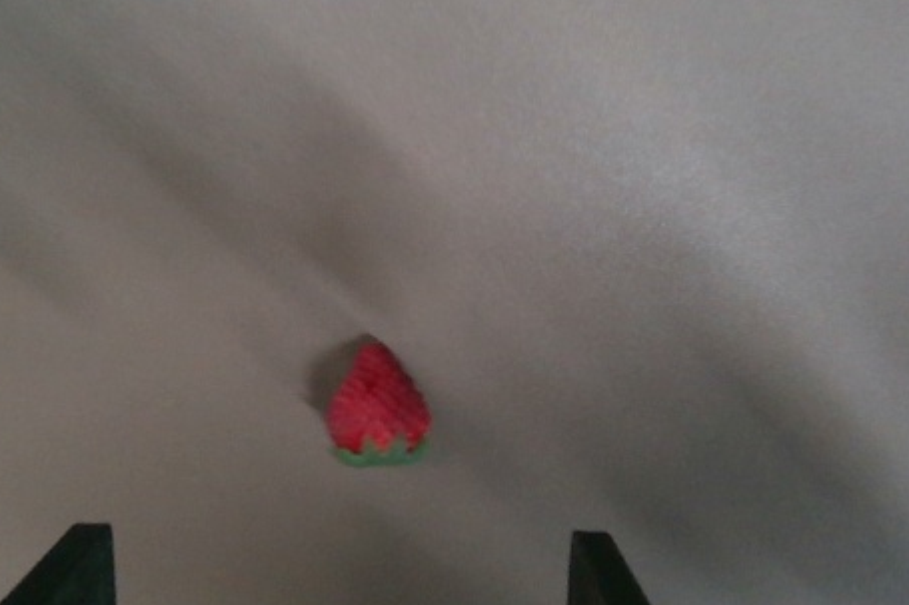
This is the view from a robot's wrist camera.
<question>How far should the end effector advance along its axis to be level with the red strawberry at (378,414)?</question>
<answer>Approximately 0.064 m</answer>
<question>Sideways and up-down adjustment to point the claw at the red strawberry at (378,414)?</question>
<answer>0.006 m right / 0.018 m up</answer>
